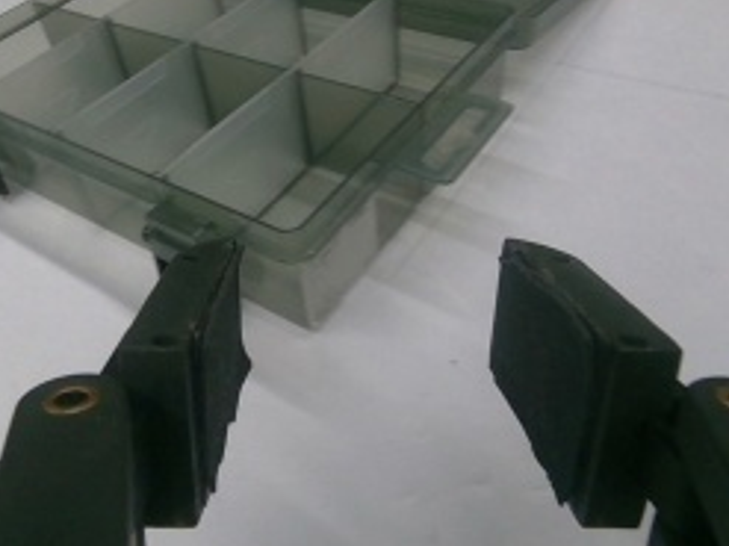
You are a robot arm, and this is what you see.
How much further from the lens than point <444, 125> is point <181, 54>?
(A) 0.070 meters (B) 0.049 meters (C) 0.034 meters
(C) 0.034 meters

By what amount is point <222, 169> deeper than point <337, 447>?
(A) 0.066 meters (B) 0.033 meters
(B) 0.033 meters

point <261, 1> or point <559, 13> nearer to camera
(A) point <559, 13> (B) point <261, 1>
(B) point <261, 1>

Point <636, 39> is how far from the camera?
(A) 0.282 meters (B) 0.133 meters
(A) 0.282 meters

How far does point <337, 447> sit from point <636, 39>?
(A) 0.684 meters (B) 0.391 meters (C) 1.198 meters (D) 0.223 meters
(D) 0.223 meters

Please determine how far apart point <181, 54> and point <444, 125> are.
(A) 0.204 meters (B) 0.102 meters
(B) 0.102 meters

